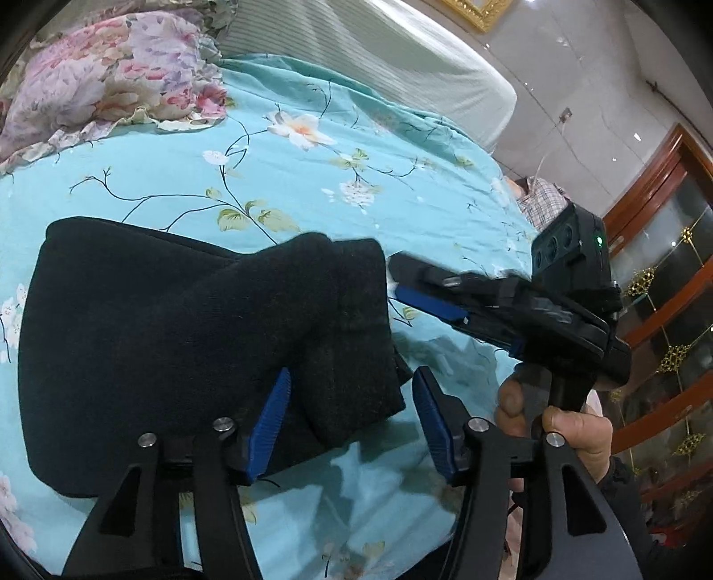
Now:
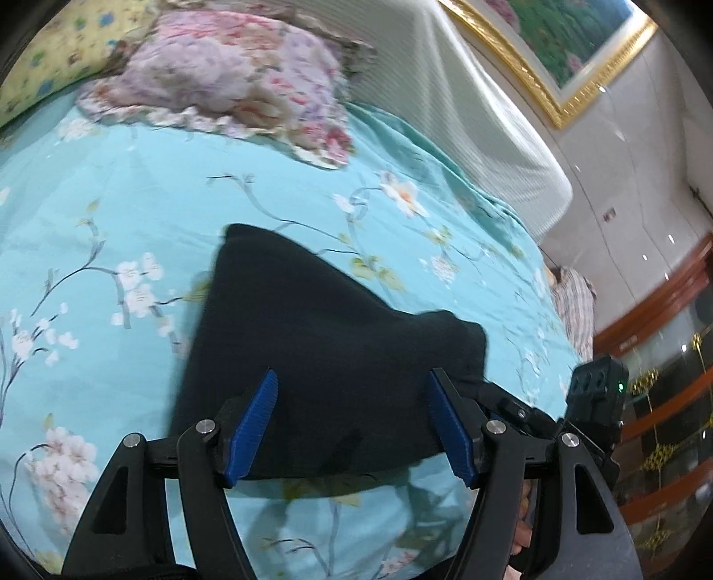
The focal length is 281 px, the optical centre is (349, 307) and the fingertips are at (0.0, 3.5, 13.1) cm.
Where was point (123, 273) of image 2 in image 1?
[4, 312]
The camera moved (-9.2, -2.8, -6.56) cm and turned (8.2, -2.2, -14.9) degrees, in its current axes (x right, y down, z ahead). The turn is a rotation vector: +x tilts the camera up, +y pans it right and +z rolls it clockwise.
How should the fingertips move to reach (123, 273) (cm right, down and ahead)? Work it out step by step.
In image 1: (4, 312)
Lens distortion: too large to triangulate
Estimated depth ~ 16.1 cm
Right of the camera ~ -17.2 cm
Down from the camera ~ -2.6 cm
Offset = (right, down, depth) - fingertips = (-17.2, -2.6, 16.1) - (0.0, 3.5, 13.1) = (-17.2, -6.1, 3.0) cm
Between the fingers? no
